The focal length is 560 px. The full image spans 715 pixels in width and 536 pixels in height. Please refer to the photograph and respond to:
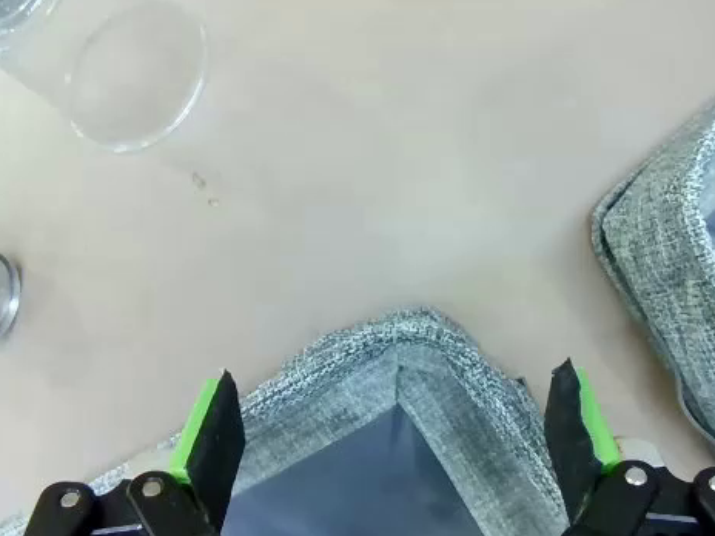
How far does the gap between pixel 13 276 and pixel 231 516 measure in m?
0.176

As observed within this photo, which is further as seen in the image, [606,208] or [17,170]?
[17,170]

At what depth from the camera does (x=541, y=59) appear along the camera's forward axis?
237 millimetres

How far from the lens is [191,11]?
26.8cm

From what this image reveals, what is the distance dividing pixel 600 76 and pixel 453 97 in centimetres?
7.1

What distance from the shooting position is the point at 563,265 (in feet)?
0.756

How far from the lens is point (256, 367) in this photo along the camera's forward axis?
24.9cm

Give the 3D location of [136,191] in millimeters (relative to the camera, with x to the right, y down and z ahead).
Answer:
(-112, -38, 266)

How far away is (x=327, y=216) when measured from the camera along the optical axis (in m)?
0.249

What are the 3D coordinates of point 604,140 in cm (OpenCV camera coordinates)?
(11.2, -5.6, 23.0)

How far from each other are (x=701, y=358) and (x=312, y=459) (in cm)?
16.4

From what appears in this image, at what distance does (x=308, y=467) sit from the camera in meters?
0.236

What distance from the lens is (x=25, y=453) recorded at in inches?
10.62

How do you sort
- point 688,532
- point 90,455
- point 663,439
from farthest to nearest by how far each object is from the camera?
point 90,455, point 663,439, point 688,532

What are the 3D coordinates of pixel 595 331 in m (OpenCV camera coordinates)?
(0.103, 0.029, 0.226)

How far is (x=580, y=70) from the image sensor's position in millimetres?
234

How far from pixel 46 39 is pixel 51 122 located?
0.098 meters

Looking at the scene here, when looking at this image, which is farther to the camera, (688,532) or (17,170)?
(17,170)

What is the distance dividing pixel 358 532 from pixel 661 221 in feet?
0.589

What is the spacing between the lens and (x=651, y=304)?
0.185 m

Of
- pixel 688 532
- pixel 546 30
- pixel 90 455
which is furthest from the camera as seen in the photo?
pixel 90 455

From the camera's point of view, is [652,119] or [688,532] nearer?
[688,532]

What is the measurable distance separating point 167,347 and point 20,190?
5.26 inches
